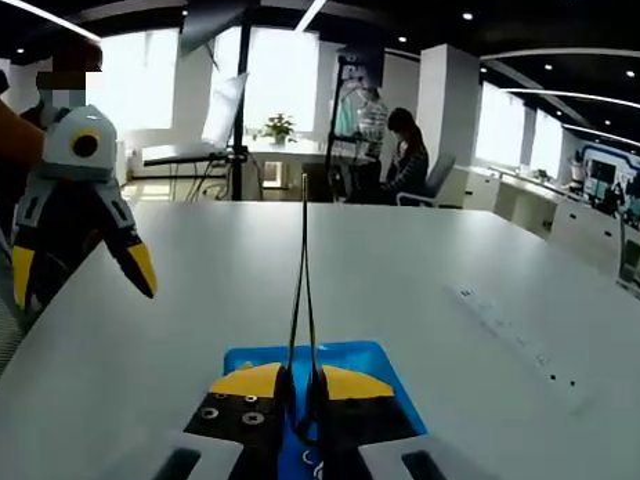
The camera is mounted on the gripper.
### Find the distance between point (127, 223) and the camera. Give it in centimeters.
22.5 cm

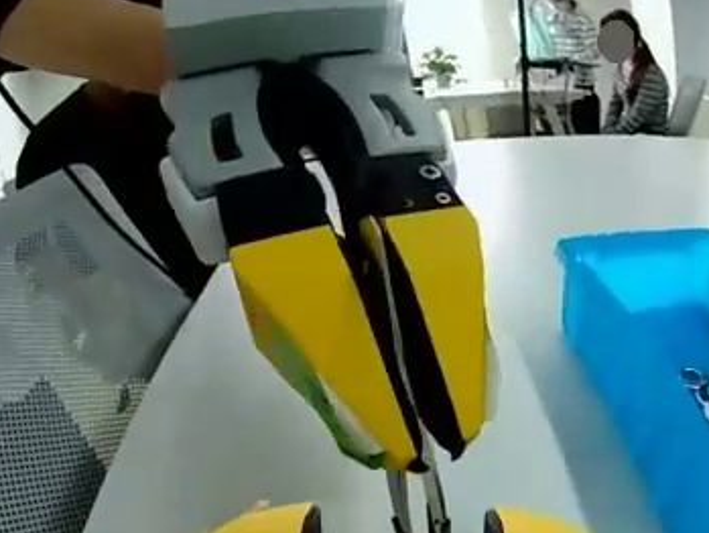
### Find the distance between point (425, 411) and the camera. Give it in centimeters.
7.4 cm

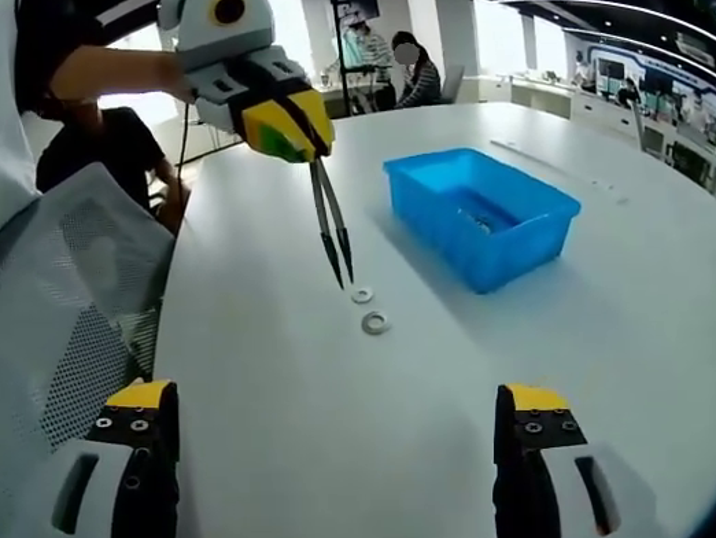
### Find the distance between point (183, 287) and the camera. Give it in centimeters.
24.6 cm

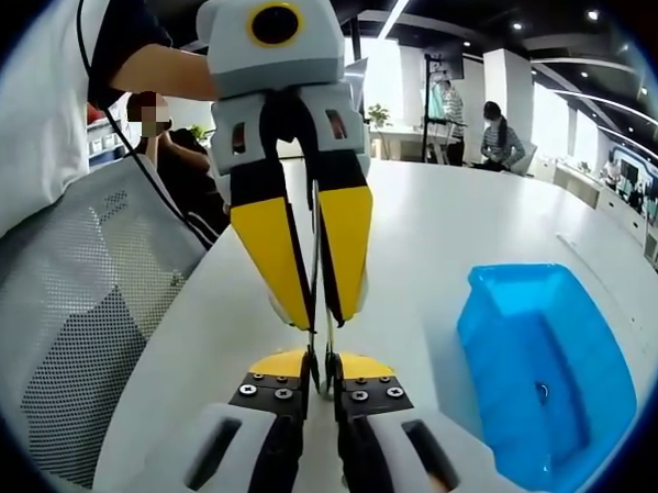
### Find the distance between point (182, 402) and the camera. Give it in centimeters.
10.5 cm

